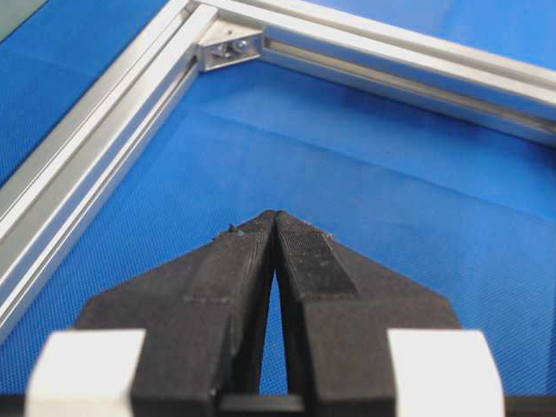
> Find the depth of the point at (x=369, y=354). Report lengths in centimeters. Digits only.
7
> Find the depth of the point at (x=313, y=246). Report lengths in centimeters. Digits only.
11
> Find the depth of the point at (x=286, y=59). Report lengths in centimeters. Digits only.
32
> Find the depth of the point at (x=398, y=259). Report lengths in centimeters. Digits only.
25
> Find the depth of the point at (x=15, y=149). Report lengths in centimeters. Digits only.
28
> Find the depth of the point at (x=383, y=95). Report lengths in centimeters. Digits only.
31
